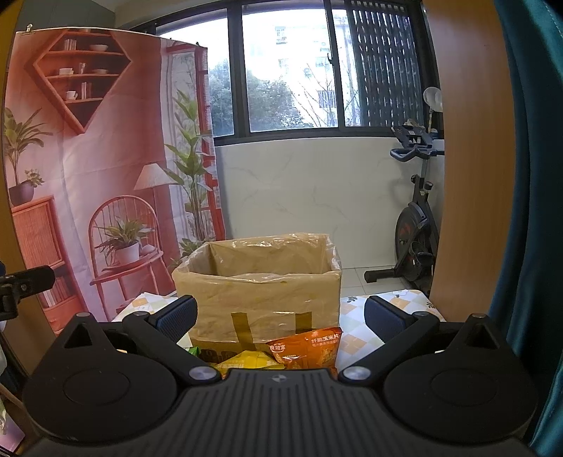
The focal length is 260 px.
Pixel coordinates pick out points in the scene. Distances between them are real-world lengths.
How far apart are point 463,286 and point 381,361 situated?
629 mm

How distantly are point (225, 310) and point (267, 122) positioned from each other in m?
1.737

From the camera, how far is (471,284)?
0.483m

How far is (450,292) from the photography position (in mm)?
576

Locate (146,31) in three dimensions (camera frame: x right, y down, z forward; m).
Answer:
(-1.214, -1.853, 1.643)

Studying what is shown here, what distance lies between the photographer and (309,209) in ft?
6.247

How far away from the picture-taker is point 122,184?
3.584ft

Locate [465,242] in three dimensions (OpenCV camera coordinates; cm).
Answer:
(44.6, 2.3, 51.8)

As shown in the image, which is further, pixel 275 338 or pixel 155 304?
pixel 155 304

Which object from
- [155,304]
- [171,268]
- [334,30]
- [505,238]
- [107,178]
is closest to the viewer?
[505,238]

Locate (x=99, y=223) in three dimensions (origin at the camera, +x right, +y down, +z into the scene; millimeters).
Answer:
(-825, -46, 1006)

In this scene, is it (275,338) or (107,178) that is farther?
(107,178)

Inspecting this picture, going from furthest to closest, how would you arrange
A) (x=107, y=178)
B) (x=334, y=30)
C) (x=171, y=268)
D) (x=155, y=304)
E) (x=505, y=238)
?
(x=334, y=30), (x=171, y=268), (x=107, y=178), (x=155, y=304), (x=505, y=238)

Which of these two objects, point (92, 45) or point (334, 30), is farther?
point (334, 30)

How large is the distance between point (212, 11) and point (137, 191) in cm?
174.6

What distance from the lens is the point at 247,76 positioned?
1.768 meters

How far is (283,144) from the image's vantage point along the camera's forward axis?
1776mm

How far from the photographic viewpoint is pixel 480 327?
0.218 feet

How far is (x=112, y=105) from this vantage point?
3.152 feet

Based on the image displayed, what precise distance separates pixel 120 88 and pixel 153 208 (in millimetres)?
664

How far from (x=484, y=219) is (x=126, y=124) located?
4.686ft

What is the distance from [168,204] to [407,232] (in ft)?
4.848

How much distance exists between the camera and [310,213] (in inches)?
75.33
